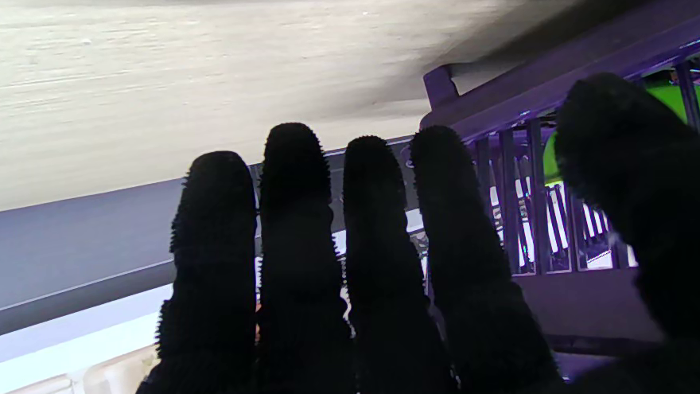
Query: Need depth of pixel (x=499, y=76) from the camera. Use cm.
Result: 26.5 centimeters.
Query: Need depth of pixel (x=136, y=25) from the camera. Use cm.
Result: 17.6 centimeters.
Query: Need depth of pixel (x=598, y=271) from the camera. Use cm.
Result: 20.7 centimeters.
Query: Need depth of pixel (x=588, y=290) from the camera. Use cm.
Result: 21.0 centimeters.
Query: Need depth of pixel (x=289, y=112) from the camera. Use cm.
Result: 34.2 centimeters.
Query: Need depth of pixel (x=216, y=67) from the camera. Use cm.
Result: 23.1 centimeters.
